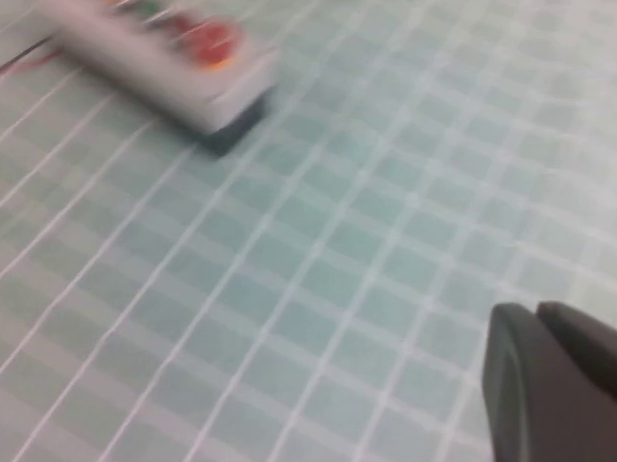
The estimated distance from the point at 425,320 to the blurred box at 163,63 is 28.4 cm.
Comparing the point at 226,13 and the blurred box at 163,63, the more distant object is the point at 226,13.
The distance between the lens and the point at 124,294 is 44.3 cm.
